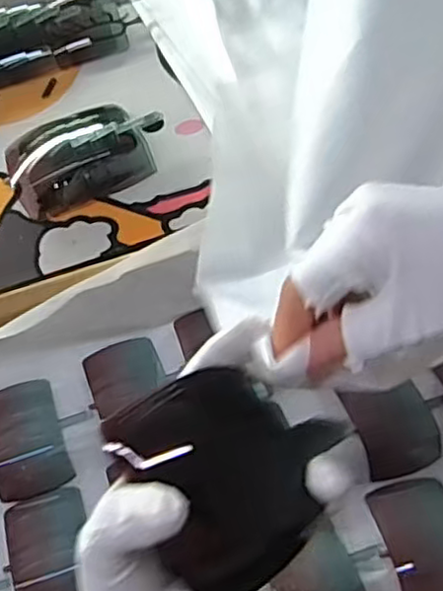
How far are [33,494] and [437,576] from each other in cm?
30.9

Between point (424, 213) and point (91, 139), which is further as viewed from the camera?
point (91, 139)

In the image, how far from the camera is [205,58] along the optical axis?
596 millimetres

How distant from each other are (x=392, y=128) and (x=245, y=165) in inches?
4.47

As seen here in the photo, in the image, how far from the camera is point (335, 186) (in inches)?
16.38

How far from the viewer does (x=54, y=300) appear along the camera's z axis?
1.682ft

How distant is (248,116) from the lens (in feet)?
1.85

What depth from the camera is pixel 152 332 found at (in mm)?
568

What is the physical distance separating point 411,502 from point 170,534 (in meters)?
0.36

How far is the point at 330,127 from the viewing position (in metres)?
0.43

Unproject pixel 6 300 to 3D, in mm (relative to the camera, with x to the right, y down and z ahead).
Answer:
(-168, 3, 508)

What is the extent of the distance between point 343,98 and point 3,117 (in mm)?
317

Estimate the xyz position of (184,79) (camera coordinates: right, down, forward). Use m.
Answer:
(-0.035, -0.204, 0.611)

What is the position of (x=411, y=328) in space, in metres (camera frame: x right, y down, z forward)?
(0.075, 0.012, 0.282)

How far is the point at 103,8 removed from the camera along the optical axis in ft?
2.06

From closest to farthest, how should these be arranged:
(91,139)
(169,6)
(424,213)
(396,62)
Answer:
(424,213) < (396,62) < (91,139) < (169,6)

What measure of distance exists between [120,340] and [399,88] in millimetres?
292

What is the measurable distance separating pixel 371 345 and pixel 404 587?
30.9 centimetres

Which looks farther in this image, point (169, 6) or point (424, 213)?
point (169, 6)

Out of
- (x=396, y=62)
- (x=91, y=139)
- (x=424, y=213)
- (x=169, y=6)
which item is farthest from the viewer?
(x=169, y=6)

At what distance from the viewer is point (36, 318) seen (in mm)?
510

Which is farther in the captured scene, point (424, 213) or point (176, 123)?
point (176, 123)

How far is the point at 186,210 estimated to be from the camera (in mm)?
568
